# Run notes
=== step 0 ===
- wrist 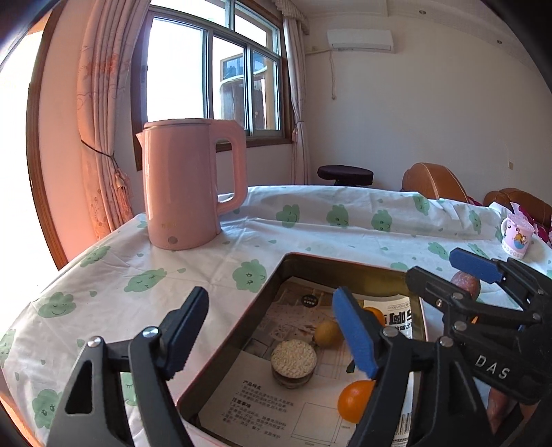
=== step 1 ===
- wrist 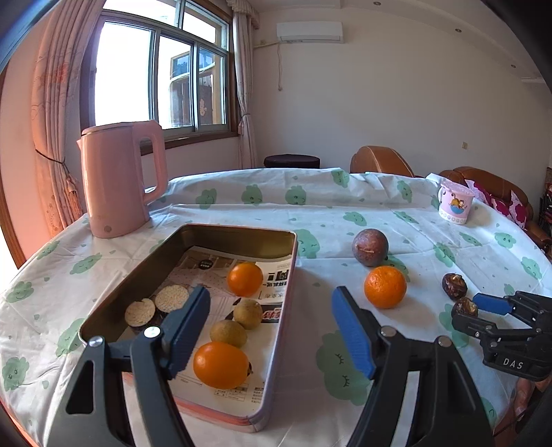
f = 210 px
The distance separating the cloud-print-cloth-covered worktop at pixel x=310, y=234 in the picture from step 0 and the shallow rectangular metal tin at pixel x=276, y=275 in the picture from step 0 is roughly 16.5 cm.
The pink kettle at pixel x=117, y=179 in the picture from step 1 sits 30.0 cm from the camera.
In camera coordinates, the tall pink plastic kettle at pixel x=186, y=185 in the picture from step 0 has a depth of 30.6 cm.
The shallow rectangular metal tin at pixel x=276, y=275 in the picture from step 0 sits 21.0 cm from the camera.
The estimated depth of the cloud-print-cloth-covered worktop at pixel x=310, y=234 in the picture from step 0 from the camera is 35.7 cm.
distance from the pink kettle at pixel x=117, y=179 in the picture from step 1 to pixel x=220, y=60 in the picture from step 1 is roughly 232.9 cm
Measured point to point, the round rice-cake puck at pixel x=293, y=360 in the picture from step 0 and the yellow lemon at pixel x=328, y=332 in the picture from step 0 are 4.8 cm apart.
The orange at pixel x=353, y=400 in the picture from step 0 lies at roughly 10.1 cm from the camera.
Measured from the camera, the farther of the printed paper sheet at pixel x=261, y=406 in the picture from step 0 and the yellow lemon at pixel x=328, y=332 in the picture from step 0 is the yellow lemon.
